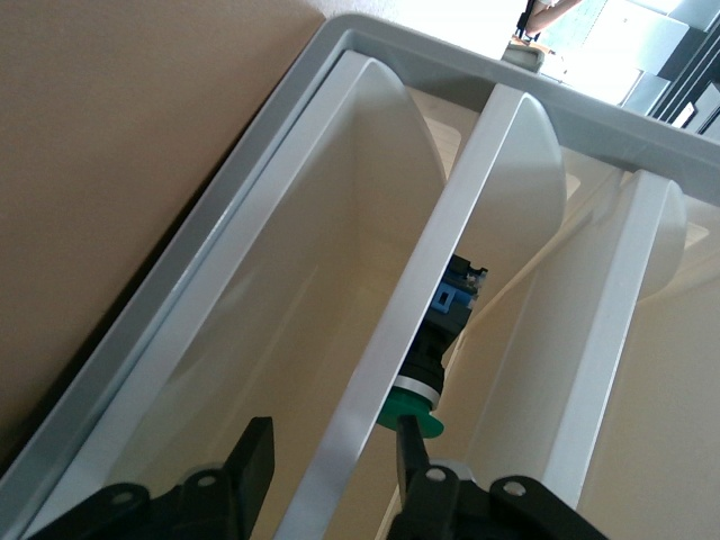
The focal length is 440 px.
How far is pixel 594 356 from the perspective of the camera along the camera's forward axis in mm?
144

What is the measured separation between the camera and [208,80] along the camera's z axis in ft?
0.450

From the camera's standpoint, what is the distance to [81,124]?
0.336 ft

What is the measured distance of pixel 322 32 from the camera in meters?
0.183

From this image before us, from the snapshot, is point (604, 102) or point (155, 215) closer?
point (155, 215)

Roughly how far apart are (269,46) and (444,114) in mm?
83

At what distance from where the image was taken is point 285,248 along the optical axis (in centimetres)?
18.8

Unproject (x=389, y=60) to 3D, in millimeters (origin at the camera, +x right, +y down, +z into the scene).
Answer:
(11, -93, 188)

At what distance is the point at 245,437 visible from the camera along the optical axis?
14.3cm

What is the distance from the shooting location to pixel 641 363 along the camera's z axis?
0.754ft

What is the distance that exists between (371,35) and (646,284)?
18.8 centimetres

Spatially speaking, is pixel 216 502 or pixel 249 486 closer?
pixel 216 502

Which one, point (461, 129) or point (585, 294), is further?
point (461, 129)

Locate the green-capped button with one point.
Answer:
(417, 411)

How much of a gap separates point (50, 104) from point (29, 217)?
2.7 cm

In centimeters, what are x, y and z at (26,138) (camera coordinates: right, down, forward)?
(-7.2, -2.9, 9.2)

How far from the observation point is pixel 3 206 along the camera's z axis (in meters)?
0.094

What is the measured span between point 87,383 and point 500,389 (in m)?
0.165
